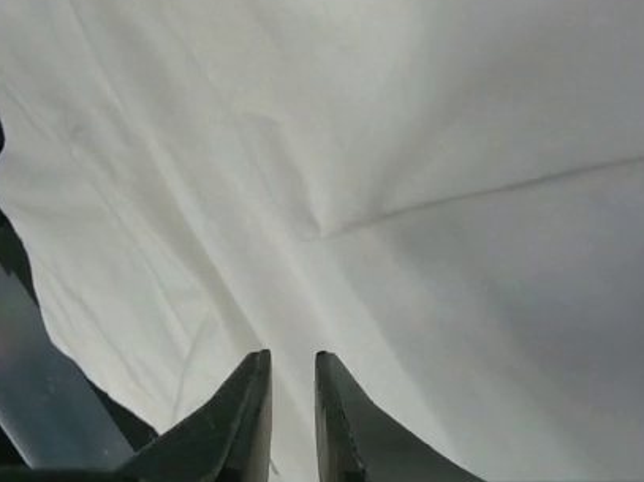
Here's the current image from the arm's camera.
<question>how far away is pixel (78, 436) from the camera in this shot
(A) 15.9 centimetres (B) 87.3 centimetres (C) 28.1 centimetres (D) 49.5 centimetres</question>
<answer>D</answer>
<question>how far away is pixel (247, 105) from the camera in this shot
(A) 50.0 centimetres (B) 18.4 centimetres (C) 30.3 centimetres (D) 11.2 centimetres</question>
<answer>B</answer>
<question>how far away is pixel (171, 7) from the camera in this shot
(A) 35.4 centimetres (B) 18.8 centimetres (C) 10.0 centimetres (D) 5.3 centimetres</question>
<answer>B</answer>
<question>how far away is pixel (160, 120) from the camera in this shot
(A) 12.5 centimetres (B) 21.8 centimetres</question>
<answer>B</answer>
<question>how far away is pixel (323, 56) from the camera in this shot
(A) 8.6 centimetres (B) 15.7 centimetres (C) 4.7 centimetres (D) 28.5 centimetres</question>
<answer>B</answer>
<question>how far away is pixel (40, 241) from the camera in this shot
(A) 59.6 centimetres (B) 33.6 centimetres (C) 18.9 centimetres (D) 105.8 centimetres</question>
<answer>B</answer>
